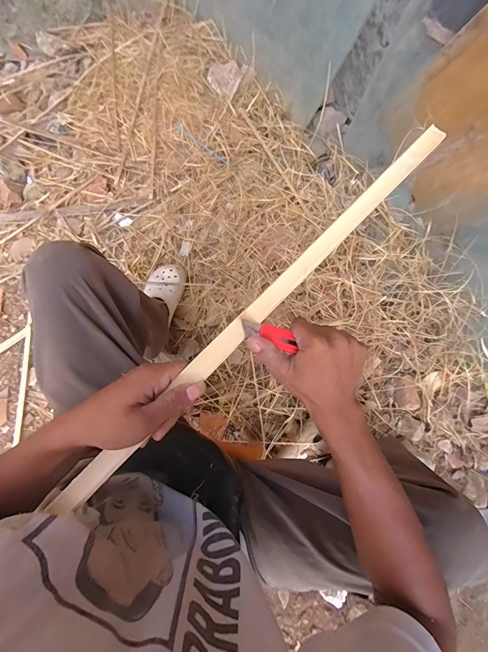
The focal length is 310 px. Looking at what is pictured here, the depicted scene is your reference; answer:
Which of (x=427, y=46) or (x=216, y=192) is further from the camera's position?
(x=216, y=192)

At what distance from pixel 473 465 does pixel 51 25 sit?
6.007ft

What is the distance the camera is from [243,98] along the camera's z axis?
1020 mm

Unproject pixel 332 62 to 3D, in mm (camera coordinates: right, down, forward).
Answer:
(237, -708, 844)

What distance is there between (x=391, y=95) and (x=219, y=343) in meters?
0.913

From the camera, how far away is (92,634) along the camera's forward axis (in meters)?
0.214

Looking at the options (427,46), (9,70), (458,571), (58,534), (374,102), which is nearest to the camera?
(58,534)

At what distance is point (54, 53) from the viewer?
1.028 meters

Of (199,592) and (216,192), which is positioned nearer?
(199,592)

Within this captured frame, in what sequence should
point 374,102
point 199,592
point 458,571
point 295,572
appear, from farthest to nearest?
point 374,102 → point 295,572 → point 458,571 → point 199,592

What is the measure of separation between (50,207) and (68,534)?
93.0cm

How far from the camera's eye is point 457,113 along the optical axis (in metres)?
0.718

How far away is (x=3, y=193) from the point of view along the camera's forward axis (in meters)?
0.896

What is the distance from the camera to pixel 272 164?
957 millimetres

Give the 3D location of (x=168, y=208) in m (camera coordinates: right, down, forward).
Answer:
(-0.228, -0.354, 0.948)

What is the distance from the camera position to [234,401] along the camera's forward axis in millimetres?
844

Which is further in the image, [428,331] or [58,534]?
[428,331]

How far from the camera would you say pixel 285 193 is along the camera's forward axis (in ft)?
3.050

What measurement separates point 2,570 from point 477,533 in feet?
1.503

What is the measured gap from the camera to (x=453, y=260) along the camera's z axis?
0.826m

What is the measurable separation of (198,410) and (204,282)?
36.0 cm

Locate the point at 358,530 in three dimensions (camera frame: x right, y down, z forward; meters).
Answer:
(0.126, 0.225, 0.345)

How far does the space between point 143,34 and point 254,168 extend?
58.0cm
